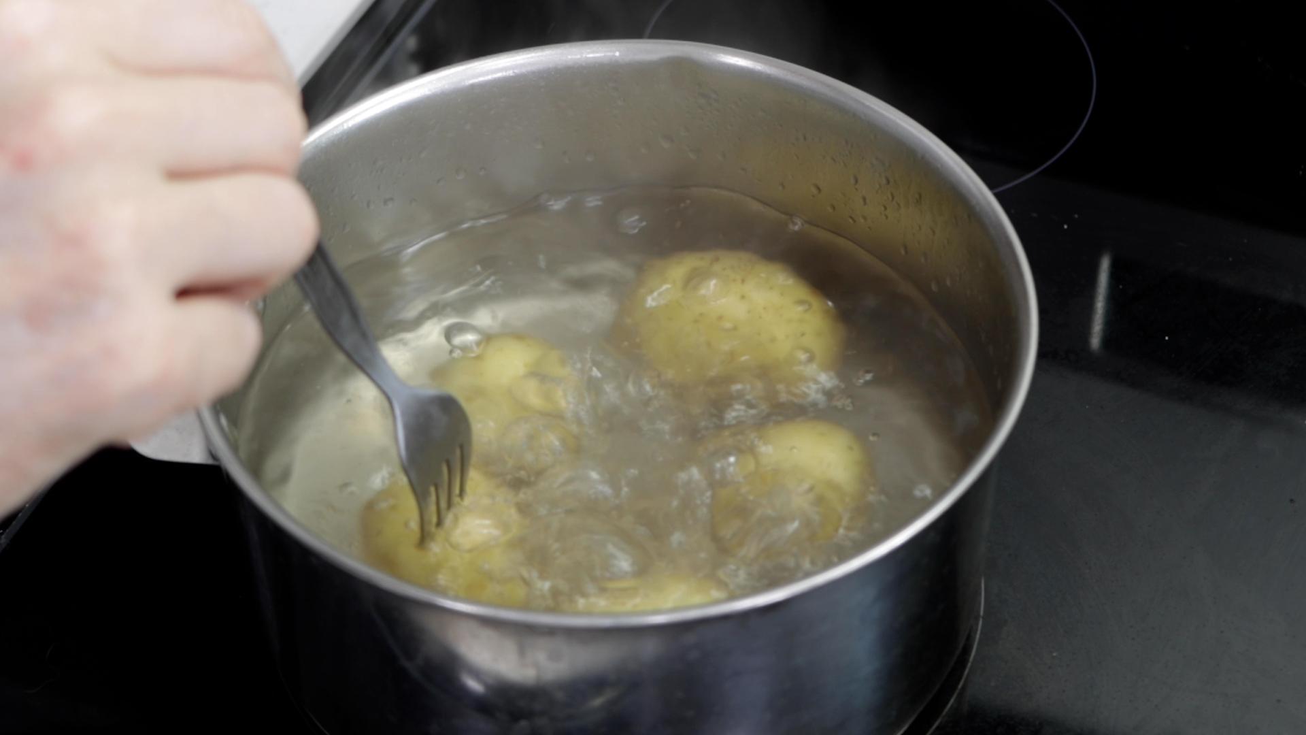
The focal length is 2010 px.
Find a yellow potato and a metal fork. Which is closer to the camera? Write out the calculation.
Yellow potato: pixel (729, 320), depth ≈ 59.2 cm
Metal fork: pixel (410, 404), depth ≈ 51.0 cm
Compare the depths: 51.0 < 59.2
Closer to the camera: metal fork
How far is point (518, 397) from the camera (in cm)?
57.6
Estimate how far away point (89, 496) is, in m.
0.580
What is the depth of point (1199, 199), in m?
0.659
